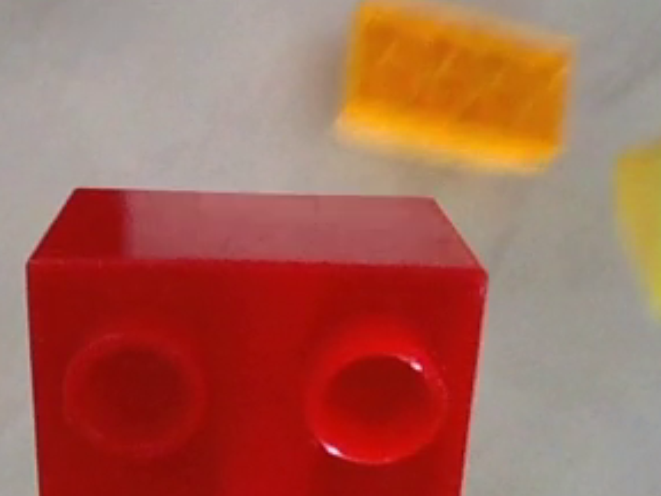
### quick q: pixel x=554, y=239 farther from cam than pixel x=244, y=446? Reply YES or NO.
YES

### quick q: pixel x=405, y=246 farther from cam than pixel x=650, y=182? Reply YES or NO.
NO

### quick q: pixel x=37, y=37 farther from cam than pixel x=200, y=235? Reply YES or NO.
YES

